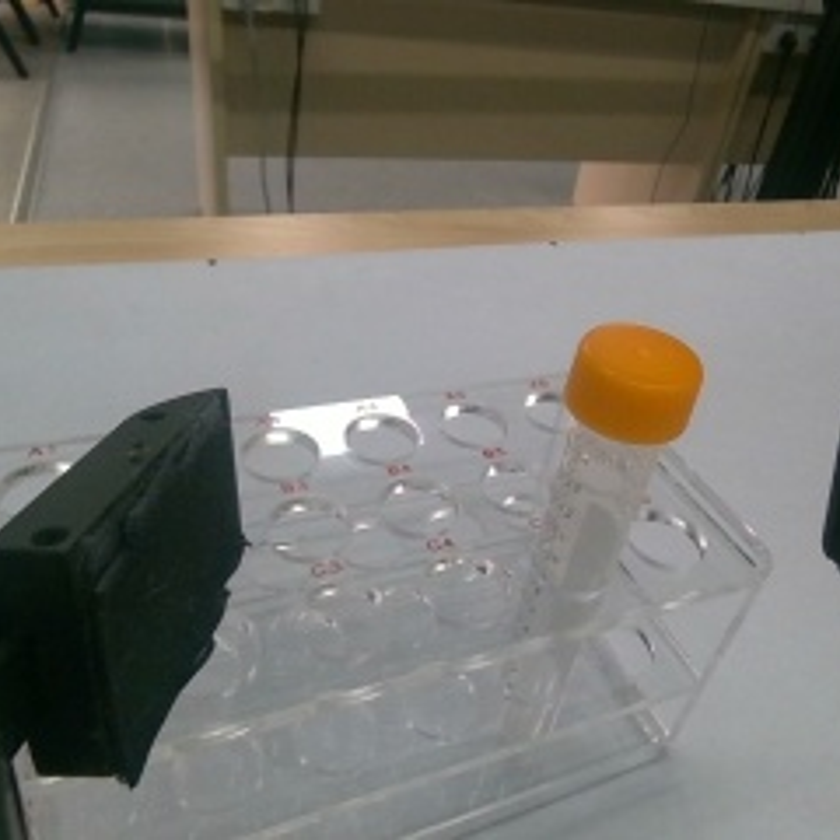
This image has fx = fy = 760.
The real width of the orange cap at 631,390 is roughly 2.1 centimetres.
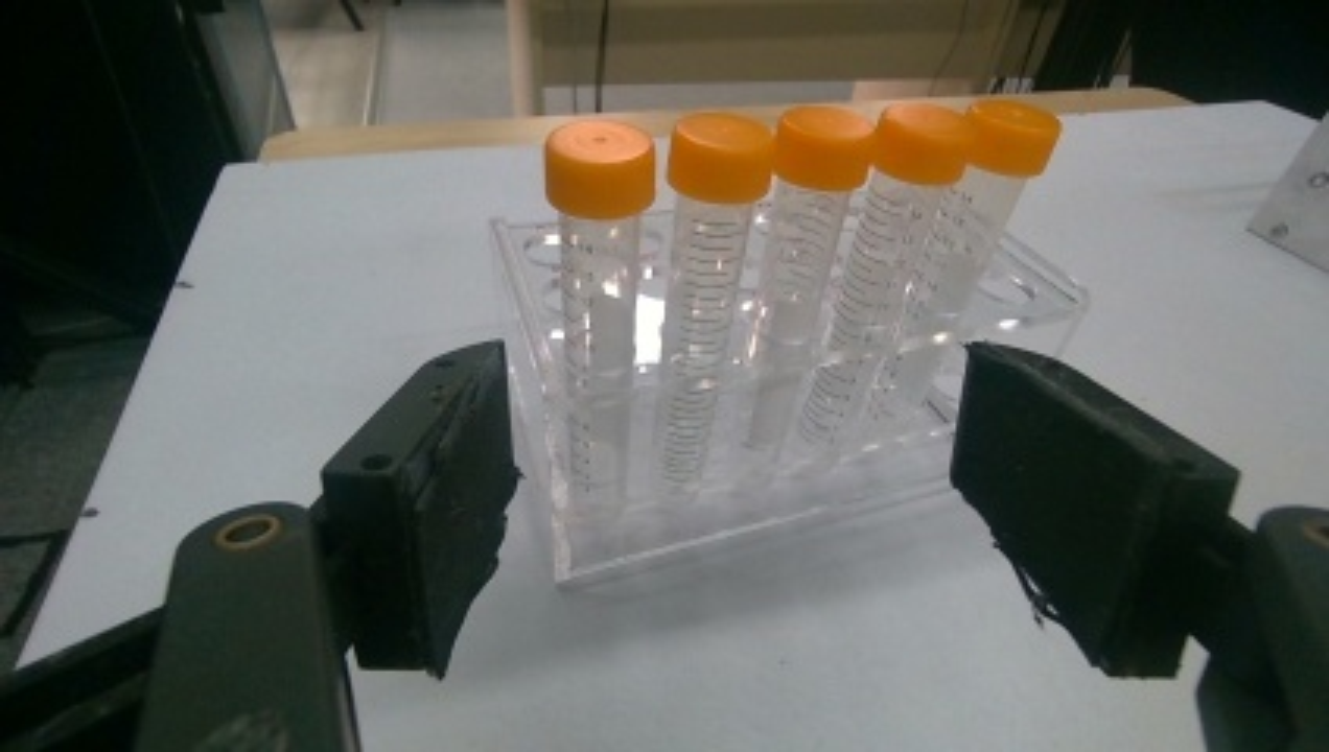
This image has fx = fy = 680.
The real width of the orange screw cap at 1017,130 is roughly 1.7 centimetres.
